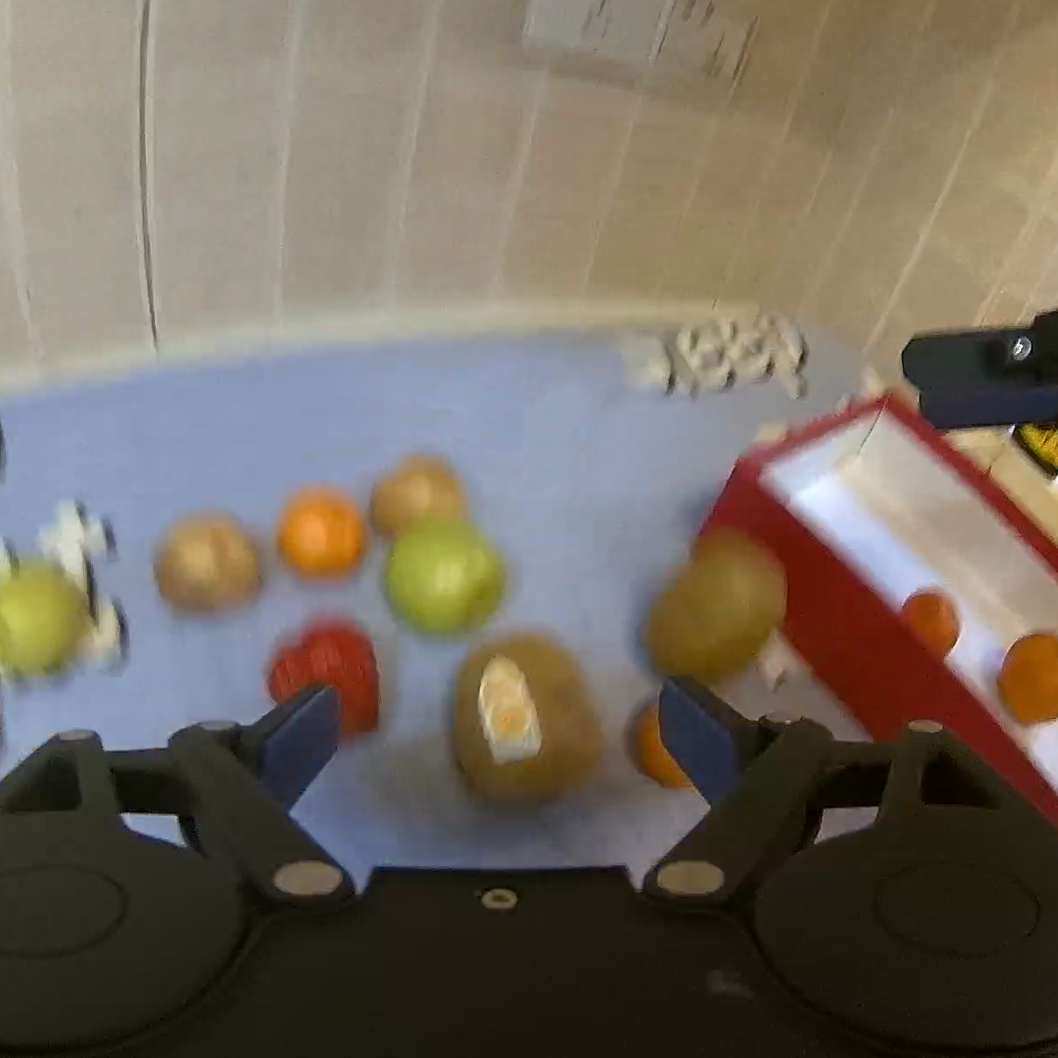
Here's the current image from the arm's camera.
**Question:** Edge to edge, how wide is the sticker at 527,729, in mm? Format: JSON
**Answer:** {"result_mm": 19}

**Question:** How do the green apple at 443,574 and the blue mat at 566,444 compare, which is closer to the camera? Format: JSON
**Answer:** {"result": "green apple"}

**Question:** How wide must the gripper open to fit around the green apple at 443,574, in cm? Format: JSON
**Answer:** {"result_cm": 5.0}

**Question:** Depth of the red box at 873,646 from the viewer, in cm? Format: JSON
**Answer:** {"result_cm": 25.9}

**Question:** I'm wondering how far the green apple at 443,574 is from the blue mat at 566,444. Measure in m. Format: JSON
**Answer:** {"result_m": 0.153}

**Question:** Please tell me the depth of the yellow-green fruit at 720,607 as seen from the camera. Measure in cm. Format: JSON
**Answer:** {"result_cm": 24.4}

